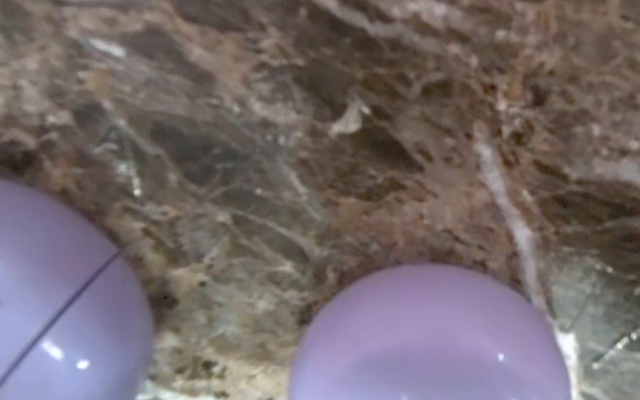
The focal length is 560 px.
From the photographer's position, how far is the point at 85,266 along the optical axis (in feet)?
0.332

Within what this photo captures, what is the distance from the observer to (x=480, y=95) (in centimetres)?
8.2

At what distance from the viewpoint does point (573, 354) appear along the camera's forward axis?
9.9cm

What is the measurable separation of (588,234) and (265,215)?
5.5cm

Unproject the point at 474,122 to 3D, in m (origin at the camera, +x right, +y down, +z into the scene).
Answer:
(0.024, -0.011, 0.084)

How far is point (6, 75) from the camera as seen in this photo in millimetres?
103

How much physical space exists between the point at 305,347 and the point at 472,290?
0.029m

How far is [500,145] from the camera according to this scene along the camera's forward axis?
0.085 meters

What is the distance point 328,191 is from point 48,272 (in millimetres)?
41

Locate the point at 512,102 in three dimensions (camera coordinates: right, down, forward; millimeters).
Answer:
(29, -14, 81)

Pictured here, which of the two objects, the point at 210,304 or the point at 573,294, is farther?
the point at 210,304

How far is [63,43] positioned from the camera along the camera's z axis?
0.320ft

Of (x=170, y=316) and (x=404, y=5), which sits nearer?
(x=404, y=5)

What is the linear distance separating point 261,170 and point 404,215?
0.079ft

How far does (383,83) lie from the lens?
0.086m

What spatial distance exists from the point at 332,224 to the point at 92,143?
0.039 m

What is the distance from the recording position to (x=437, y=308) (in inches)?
3.34

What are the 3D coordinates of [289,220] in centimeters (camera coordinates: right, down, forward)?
(-0.4, 0.3, 10.2)

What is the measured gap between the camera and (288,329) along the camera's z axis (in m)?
0.113
